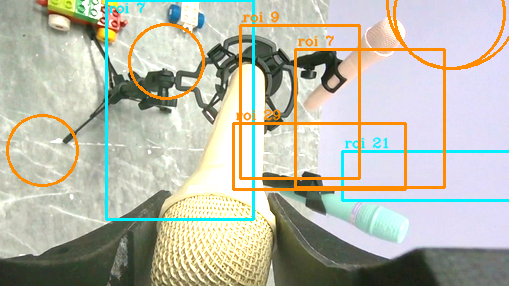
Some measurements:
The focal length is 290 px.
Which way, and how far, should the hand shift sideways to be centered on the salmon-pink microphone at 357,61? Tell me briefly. Close to 201 mm right.
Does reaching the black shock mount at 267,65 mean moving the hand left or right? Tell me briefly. Should be right.
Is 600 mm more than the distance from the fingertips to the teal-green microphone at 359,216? Yes
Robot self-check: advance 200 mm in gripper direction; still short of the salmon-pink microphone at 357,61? Yes
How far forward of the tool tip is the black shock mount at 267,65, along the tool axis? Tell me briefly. About 163 mm.
